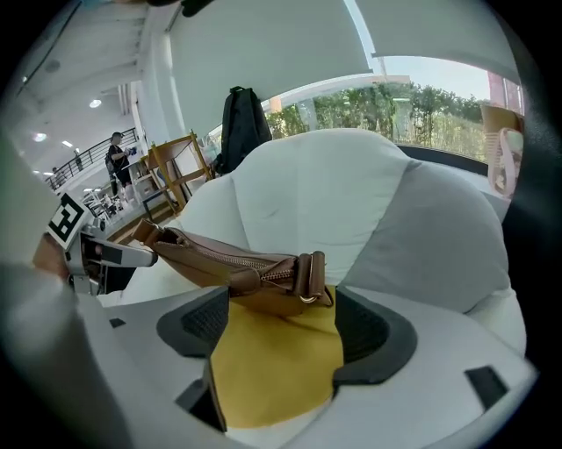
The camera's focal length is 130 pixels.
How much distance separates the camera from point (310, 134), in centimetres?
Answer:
approximately 29.6 cm
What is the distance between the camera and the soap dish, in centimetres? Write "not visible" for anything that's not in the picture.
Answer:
not visible
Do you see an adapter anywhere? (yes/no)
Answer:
no
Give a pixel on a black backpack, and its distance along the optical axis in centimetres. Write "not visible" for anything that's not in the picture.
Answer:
(239, 122), 60.5 cm
